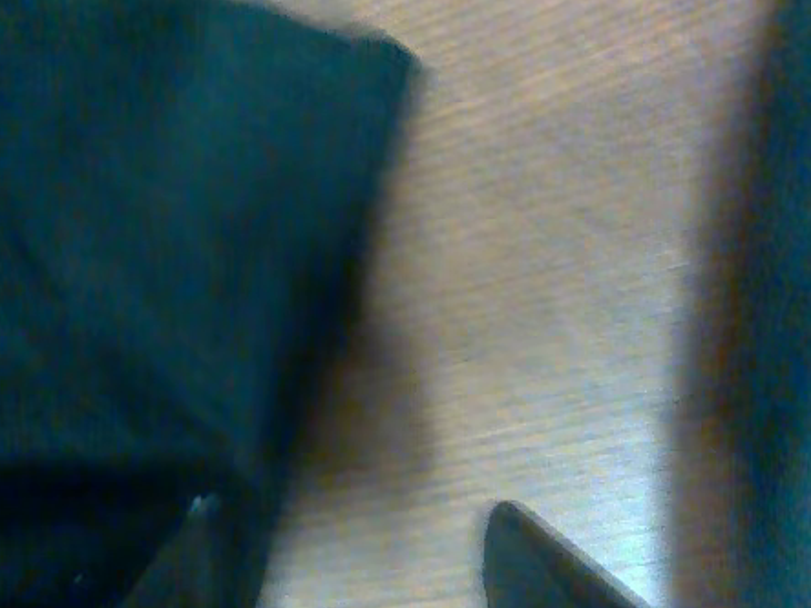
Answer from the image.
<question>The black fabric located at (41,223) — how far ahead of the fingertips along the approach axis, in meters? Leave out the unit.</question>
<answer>0.055</answer>
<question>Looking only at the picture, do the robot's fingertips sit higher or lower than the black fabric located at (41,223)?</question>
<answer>lower</answer>
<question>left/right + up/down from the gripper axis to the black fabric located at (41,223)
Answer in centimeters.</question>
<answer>6.8 left; 3.4 up</answer>
